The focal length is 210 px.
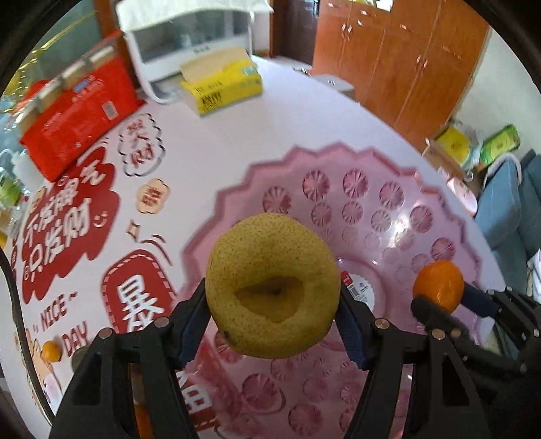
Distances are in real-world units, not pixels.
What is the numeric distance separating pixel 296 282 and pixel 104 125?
1.616 feet

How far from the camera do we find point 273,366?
5.31 inches

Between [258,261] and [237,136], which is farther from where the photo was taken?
[237,136]

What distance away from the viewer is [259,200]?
0.172 m

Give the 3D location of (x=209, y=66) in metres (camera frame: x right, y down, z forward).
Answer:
(-0.107, -0.292, 0.277)

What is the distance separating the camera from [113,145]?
296mm

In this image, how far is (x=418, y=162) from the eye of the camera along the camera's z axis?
275 millimetres

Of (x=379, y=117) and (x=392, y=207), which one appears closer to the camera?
(x=392, y=207)

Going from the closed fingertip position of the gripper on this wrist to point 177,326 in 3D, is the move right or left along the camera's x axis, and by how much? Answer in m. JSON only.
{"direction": "left", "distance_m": 0.036}

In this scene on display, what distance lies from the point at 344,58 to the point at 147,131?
181.6cm

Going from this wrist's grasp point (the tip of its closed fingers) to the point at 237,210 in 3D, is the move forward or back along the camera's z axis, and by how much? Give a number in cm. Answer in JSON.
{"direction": "forward", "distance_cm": 3.1}

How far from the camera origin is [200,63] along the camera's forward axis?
270mm

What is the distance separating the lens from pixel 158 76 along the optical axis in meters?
0.272

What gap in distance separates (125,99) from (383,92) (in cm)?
171.1

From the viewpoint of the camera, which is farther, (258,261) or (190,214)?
(190,214)

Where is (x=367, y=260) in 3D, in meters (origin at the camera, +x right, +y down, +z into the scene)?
(0.102, 0.033, 0.199)

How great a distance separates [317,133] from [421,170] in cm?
18.7

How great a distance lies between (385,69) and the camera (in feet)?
3.395

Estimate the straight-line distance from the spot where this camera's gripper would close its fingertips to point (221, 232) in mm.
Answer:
52

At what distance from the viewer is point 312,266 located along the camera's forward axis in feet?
0.246

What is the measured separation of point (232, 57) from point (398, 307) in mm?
462

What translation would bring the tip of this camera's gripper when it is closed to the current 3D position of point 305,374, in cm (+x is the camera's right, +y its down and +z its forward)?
(3.0, 8.4, 0.8)

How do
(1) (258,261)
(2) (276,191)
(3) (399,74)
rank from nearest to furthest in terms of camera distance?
(1) (258,261)
(2) (276,191)
(3) (399,74)

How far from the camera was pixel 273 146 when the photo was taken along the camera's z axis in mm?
276

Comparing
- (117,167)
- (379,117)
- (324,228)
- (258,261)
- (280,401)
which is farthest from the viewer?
(379,117)

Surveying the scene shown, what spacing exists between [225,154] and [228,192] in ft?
0.454

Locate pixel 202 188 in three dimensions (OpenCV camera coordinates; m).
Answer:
(-0.083, -0.050, 0.243)
